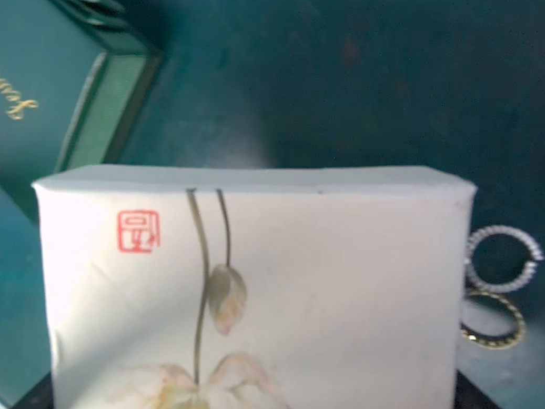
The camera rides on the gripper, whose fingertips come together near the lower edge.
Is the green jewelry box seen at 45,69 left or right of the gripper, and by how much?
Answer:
left 76 mm
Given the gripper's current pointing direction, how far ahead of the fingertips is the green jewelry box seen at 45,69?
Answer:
about 68 mm
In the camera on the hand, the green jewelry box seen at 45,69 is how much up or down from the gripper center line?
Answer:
up 66 mm
